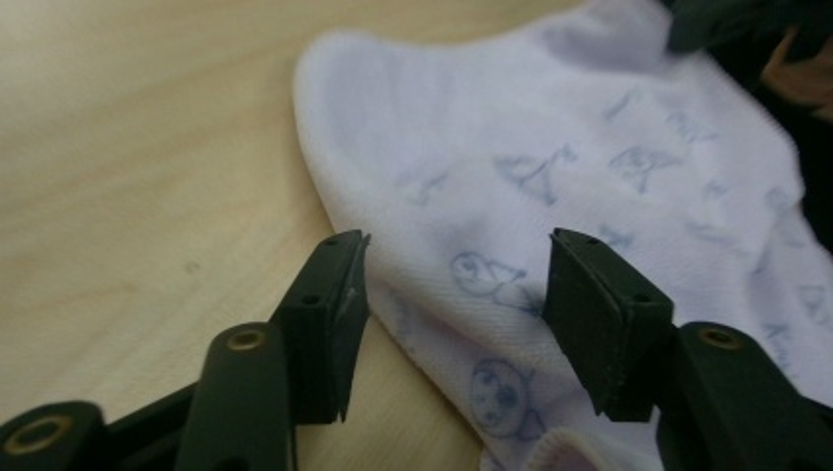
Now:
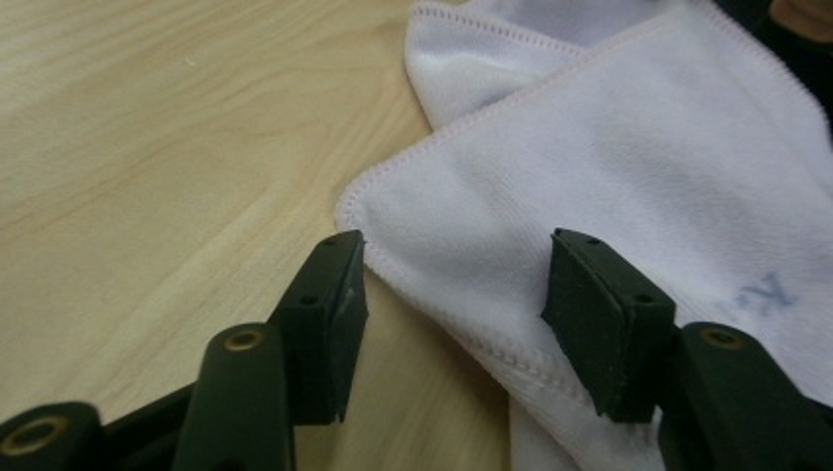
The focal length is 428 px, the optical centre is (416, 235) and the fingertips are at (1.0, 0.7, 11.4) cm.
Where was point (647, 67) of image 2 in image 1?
[646, 104]
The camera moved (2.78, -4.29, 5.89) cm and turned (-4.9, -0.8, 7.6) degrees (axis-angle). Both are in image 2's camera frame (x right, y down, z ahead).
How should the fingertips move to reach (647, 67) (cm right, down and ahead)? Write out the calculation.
In image 1: (646, 104)
Lens distortion: small
Without the rotation = (646, 104) rotated by (4.9, 0.8, -7.6) degrees = (639, 30)
Shift in y = 30 − 67 = -37 px
Pixels from centre = 30 − 235 = -205 px
Depth = (focal length × move down − pixels from centre × move ahead) ÷ shift = (428 × (-4.29) − (-205) × 5.89) ÷ (-37) = (-1836.12 − (-1207.45)) ÷ (-37) = -628.67 ÷ (-37) = 17.0 cm
Right of the camera ≈ 9.3 cm
Down from the camera ≈ -6.8 cm
Offset = (right, down, depth) − fingertips = (9.3, -6.8, 17.0) − (1.0, 0.7, 11.4) = (8.3, -7.5, 5.6) cm
If I closed now, would that point be between the fingertips? no
